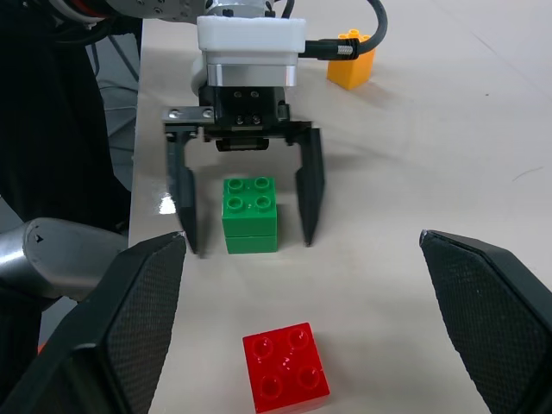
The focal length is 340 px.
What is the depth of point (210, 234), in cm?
21.9
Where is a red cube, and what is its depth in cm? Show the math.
Location: (285, 368)
Edge pixels: (249, 379), (321, 362)
Apparent size = √((321 - 249)² + (379 - 362)²) = 74 px
Physical size ≈ 2.9 cm
Distance = focal length · physical size / apparent size = 340 · 2.9 / 74 = 13.3 cm
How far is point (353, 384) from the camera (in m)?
0.160
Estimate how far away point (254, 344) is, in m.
0.142
